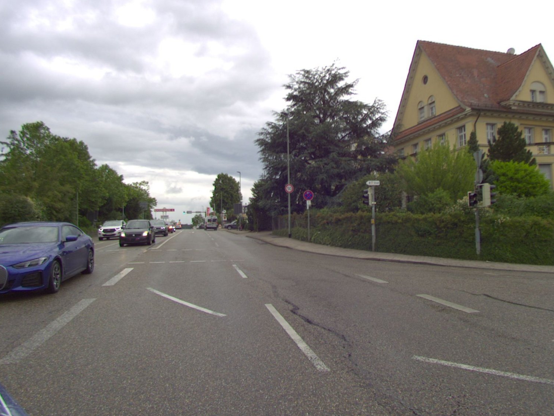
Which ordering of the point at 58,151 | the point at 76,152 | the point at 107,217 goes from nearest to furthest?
the point at 58,151
the point at 76,152
the point at 107,217

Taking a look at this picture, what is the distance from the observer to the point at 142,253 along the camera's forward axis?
16.1 metres

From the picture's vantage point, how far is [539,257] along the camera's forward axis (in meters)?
14.0

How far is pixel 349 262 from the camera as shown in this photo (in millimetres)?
13104

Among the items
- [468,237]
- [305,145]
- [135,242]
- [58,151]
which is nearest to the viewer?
[468,237]

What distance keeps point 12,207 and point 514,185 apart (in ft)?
114

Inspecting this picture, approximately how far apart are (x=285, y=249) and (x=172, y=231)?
104ft

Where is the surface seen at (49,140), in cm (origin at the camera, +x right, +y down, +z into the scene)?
(-2335, -674, 3865)

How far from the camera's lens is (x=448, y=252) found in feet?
48.9

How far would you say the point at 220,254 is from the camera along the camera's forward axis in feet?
50.3

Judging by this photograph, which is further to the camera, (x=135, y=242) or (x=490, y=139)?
(x=490, y=139)

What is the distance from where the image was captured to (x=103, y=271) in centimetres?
1068

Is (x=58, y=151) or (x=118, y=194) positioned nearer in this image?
(x=58, y=151)

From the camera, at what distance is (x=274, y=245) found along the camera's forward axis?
70.0 ft

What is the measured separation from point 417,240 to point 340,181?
1595 cm

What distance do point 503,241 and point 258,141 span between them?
2218 cm

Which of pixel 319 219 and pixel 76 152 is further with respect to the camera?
pixel 76 152

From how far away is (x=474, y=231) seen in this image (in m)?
14.7

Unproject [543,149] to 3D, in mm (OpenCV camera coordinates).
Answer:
(21851, -4622, 29478)

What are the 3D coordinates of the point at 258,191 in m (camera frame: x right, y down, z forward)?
(-2.02, -1.77, 42.29)

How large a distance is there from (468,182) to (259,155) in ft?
68.0

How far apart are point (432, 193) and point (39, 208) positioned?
30.4m

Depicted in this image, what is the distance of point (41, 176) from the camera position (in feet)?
116
